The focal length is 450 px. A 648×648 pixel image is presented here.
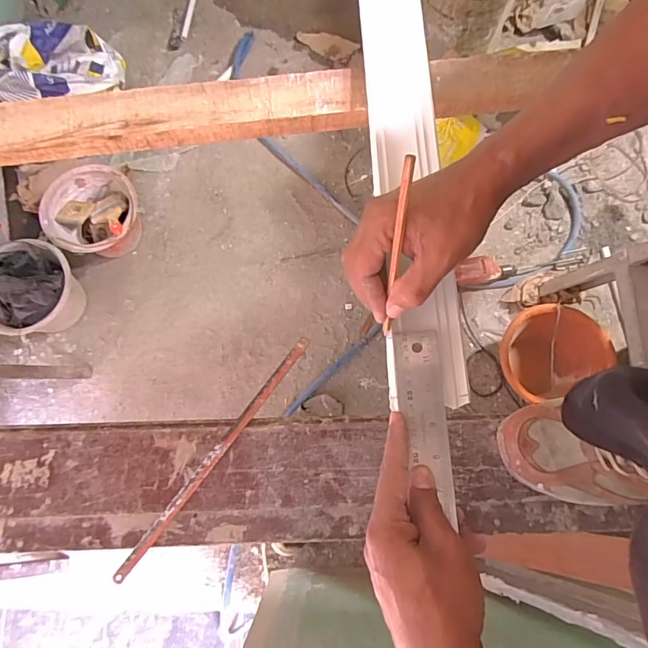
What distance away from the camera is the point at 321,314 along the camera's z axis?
4.192 ft

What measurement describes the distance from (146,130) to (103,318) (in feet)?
3.092

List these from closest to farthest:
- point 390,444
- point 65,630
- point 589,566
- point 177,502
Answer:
point 390,444 < point 177,502 < point 589,566 < point 65,630

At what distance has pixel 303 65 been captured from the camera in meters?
1.543

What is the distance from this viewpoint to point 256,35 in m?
1.535

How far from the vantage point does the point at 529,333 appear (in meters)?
1.213

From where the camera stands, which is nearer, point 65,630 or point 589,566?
point 589,566

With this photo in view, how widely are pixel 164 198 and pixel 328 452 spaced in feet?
3.748

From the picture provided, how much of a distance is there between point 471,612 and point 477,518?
0.226m

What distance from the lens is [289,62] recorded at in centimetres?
153.2

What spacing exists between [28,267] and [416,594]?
1.161m

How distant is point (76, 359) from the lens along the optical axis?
1.243 metres

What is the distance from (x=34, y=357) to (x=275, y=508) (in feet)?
3.535

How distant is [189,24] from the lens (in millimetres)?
1543

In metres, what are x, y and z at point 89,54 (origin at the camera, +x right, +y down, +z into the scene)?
(-0.695, -0.800, 1.326)

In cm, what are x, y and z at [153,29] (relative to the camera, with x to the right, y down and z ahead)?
(-59.0, -101.6, 154.4)

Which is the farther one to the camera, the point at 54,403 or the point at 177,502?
the point at 54,403

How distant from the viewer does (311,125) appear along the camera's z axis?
0.489 m

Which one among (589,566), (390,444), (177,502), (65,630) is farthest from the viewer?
(65,630)

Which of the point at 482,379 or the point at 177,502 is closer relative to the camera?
the point at 177,502

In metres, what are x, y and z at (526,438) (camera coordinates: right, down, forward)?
(0.204, 0.116, 0.452)

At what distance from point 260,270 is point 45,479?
0.899m

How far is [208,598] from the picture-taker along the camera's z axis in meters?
1.125
